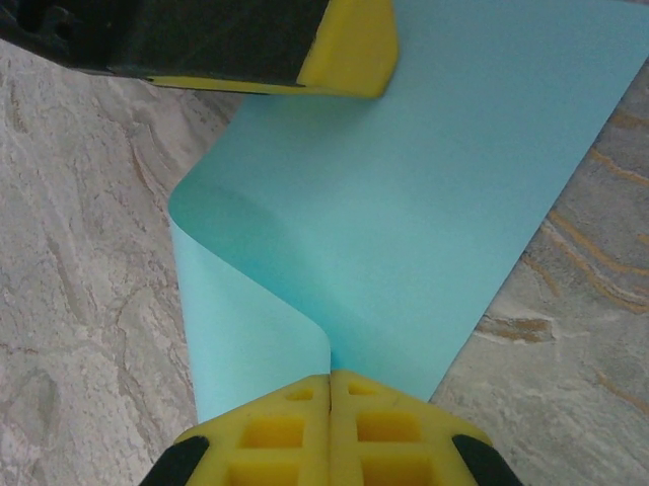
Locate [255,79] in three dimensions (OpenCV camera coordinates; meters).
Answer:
(-0.014, -0.033, 0.080)

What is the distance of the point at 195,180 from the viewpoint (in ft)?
0.461

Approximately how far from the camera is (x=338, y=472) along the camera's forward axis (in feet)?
0.180

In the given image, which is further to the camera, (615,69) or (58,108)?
(58,108)

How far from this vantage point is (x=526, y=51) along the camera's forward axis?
101 mm

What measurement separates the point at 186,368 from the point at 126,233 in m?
0.058

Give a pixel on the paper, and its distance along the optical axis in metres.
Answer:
(426, 193), 0.107 metres

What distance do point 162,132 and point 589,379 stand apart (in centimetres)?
15.5

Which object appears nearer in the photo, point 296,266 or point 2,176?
point 296,266

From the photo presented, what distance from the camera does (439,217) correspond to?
0.343 ft

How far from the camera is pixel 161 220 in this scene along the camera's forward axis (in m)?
0.146

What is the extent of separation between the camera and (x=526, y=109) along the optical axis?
0.325ft

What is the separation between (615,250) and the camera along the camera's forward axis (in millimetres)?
88

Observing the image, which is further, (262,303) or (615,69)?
(262,303)

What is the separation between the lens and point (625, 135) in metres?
0.090

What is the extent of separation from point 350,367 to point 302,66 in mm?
77

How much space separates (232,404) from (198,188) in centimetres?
7.3

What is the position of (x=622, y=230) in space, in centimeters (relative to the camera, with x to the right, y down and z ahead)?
(6.7, -0.3, 8.8)
